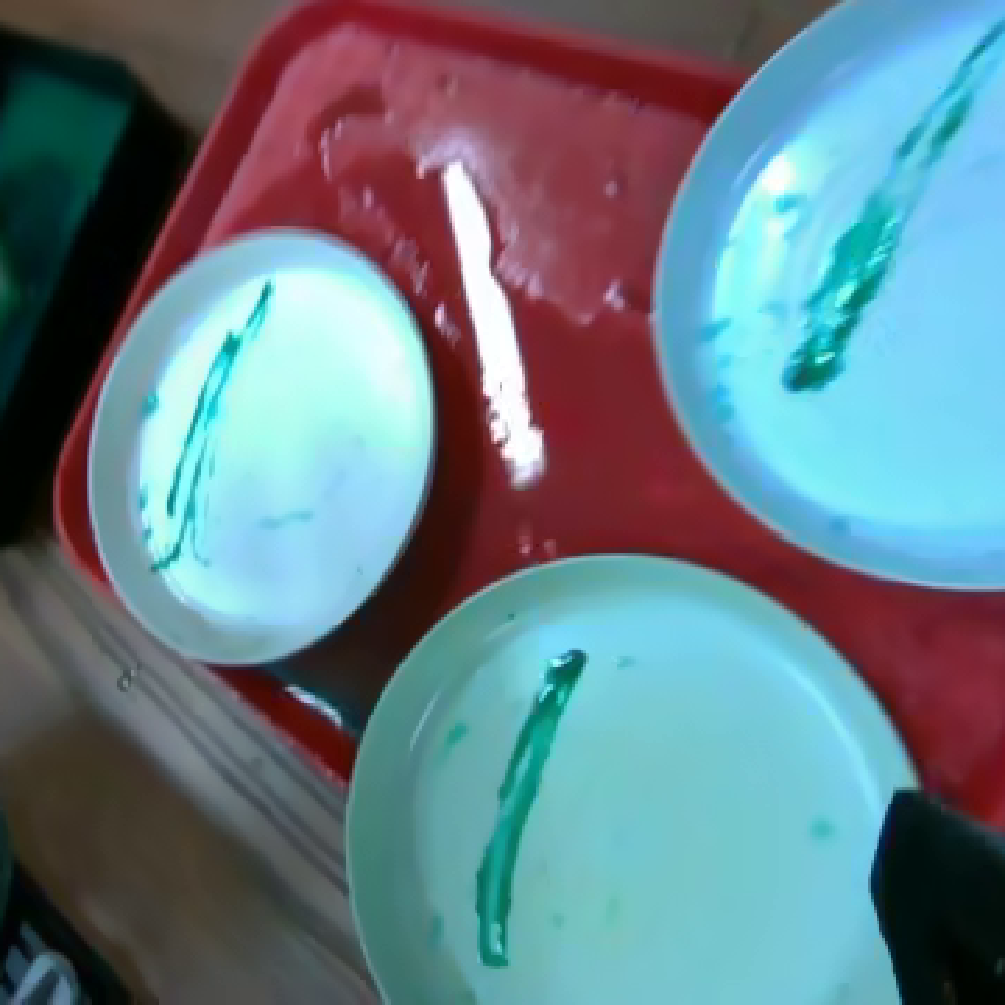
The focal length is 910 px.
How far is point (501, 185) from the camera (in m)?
0.363
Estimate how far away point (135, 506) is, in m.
0.429
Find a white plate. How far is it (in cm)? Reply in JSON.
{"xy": [724, 769], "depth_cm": 29.3}
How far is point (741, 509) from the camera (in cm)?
30.3
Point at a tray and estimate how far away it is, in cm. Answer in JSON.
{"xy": [389, 93], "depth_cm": 39.6}
